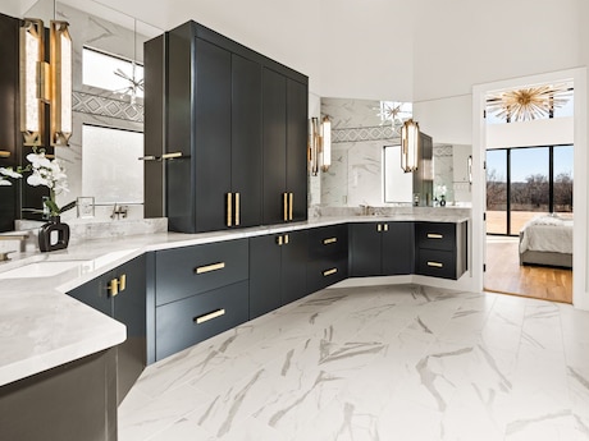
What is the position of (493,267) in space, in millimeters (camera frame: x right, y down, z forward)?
(3118, 733, 5315)

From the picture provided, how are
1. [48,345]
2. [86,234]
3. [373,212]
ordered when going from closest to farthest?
[48,345]
[86,234]
[373,212]

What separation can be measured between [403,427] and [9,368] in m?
1.65

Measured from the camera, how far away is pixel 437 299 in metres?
3.75

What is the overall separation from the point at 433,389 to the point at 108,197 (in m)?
2.41

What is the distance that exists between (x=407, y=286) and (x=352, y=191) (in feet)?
4.45

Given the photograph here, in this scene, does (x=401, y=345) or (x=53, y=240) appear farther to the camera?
(x=401, y=345)

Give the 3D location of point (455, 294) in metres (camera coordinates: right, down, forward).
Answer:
(1.84, 0.84, 3.93)

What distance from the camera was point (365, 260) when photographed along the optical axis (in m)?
3.96

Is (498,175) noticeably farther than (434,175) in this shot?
Yes

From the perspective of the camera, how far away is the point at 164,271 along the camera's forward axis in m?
2.25

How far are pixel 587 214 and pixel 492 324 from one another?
1.56 meters

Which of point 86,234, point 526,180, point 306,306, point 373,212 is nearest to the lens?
point 86,234

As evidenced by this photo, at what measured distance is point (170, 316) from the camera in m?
2.30

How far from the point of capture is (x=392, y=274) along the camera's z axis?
13.0 ft

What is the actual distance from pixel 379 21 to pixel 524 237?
12.8ft

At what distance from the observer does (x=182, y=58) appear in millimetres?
2642

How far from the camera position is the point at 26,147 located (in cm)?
214

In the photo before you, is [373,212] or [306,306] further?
[373,212]

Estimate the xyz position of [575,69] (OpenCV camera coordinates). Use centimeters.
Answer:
(283, -152, 325)

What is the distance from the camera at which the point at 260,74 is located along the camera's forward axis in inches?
122

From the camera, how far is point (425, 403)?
1.91 meters

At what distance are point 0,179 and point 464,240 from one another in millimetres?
3968
